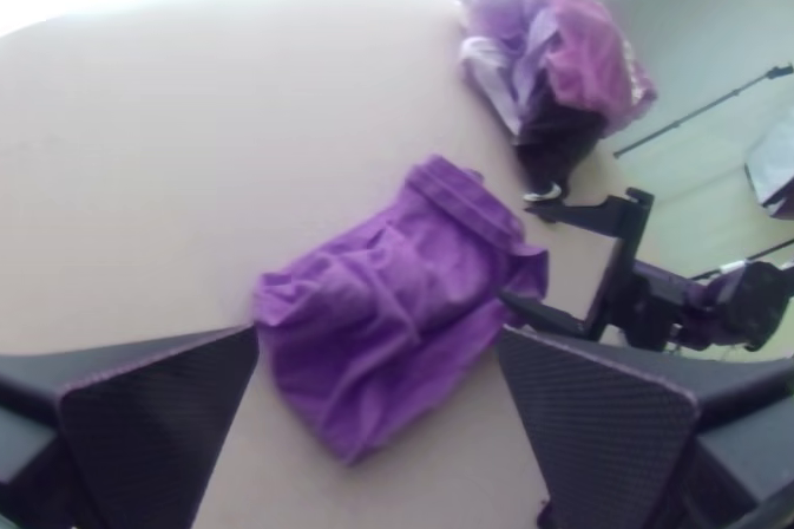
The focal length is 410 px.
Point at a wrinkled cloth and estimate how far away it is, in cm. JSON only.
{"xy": [382, 315], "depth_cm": 29.5}
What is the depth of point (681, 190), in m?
1.45
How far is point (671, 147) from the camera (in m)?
1.42
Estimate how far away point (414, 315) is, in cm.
31.3
